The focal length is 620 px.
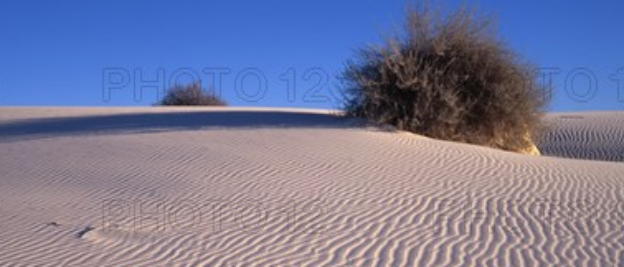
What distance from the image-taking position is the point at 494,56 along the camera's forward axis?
16.4m

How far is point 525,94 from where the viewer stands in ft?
55.3

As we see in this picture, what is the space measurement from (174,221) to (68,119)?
1272cm

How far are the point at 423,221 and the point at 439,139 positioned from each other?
25.2ft

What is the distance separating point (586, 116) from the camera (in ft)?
97.7

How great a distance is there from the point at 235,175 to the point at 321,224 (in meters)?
2.95

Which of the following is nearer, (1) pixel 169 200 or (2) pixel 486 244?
(2) pixel 486 244

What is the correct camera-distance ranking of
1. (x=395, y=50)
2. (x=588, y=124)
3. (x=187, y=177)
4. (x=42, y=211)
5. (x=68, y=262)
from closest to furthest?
(x=68, y=262) < (x=42, y=211) < (x=187, y=177) < (x=395, y=50) < (x=588, y=124)

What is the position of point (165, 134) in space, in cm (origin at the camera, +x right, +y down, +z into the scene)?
(-338, 2, 1419)

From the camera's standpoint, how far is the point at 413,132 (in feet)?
50.5

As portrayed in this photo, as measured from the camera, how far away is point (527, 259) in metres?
6.78

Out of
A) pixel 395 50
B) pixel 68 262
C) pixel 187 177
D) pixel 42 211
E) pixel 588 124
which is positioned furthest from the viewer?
pixel 588 124

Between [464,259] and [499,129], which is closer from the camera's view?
[464,259]

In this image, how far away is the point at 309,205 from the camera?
8624mm

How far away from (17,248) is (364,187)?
197 inches

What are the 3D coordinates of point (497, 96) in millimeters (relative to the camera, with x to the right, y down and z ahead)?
(4658, -931, 16146)

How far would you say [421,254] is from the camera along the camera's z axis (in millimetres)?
6868

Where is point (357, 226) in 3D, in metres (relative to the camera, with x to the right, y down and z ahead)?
(0.55, 1.15, 7.75)

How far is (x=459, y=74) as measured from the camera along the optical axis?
1622cm

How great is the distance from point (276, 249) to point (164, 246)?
1273mm

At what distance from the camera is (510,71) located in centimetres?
1635

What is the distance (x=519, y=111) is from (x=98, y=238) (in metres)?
12.5

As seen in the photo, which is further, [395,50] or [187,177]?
[395,50]
